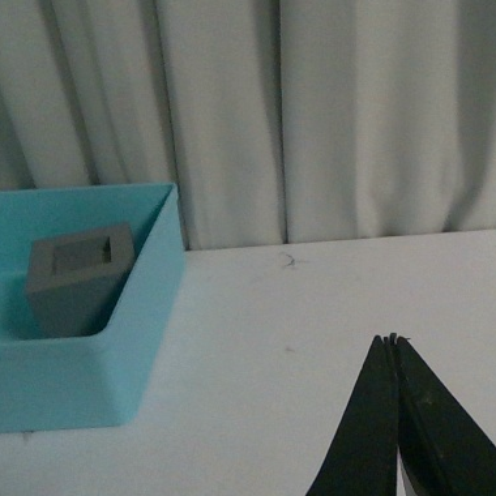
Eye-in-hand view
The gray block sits 449 mm from the camera.
